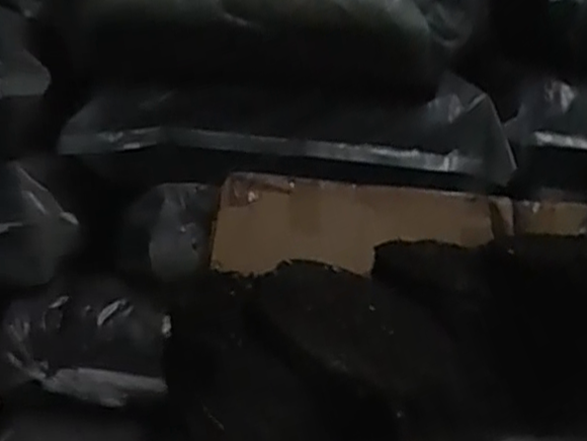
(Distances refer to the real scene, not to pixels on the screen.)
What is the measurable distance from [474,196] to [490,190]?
57mm

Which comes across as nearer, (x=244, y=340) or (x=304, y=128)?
(x=244, y=340)

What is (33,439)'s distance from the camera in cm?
104.9

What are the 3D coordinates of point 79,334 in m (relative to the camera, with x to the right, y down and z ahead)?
(-0.318, 0.169, 1.054)

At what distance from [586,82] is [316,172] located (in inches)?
17.83

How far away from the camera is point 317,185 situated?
1.021 m

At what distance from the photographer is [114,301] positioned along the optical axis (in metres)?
1.076

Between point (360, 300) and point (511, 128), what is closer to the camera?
point (360, 300)

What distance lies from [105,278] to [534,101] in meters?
0.690

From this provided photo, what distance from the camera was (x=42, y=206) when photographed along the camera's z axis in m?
0.999

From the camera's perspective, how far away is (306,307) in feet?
2.255

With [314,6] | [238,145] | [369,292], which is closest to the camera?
[369,292]

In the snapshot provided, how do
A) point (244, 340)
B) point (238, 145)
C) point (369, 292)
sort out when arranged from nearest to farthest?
point (244, 340) → point (369, 292) → point (238, 145)

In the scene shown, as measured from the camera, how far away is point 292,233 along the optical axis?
108.0 centimetres

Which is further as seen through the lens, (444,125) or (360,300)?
(444,125)

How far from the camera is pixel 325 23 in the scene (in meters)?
0.941

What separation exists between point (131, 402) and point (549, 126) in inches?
29.48

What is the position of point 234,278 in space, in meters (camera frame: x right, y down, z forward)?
(-0.064, 0.062, 0.766)

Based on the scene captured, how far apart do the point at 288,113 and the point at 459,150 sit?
0.262 meters

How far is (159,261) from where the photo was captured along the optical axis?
3.466 ft

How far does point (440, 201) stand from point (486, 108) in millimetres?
161

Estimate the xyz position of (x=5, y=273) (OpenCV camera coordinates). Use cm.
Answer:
(-42.7, 7.8, 105.3)

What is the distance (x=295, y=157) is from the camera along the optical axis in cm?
104.1
